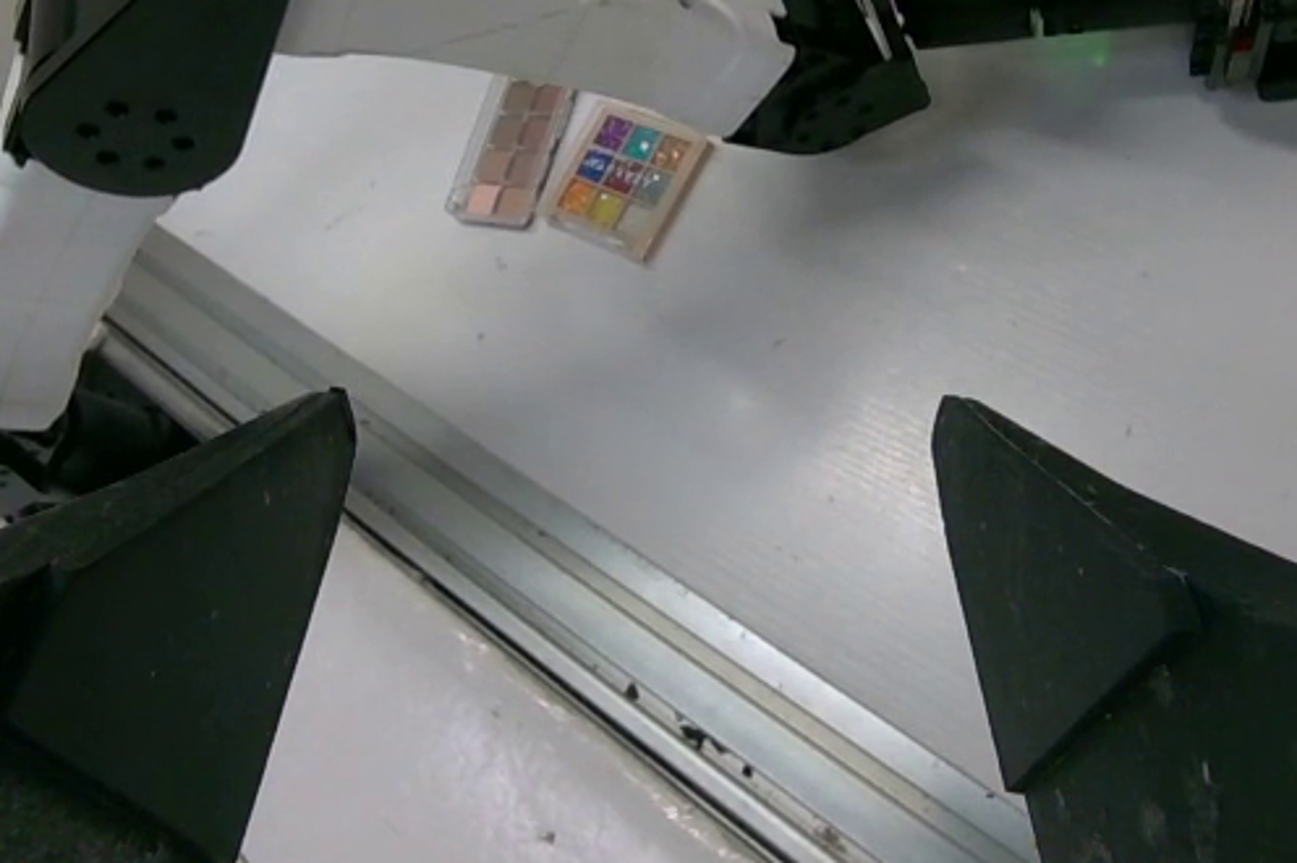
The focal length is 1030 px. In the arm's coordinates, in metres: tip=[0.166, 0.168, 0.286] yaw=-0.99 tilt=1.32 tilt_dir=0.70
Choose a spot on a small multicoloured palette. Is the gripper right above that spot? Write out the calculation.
Small multicoloured palette: pixel (615, 192)
Spot straight below the gripper: (995, 620)
Gap right in the picture ≈ -0.159 m
Gap up in the picture ≈ 0.213 m
Picture right, in the arm's axes = (cos(yaw), sin(yaw)) = (cos(-0.99), sin(-0.99)) = (0.549, -0.836)
Picture up, in the arm's axes = (-sin(yaw), cos(yaw)) = (0.836, 0.549)
Move = gap right × picture right + gap up × picture up = -0.159 × (0.549, -0.836) + 0.213 × (0.836, 0.549) = (0.091, 0.250) m
New position = tip + move = (0.166, 0.168) + (0.091, 0.250) = (0.257, 0.418) m
Length of the move = √(0.091² + 0.250²) = 0.266 m
Lined up (within 0.02 m)? 0.266 ≥ 0.02, so no
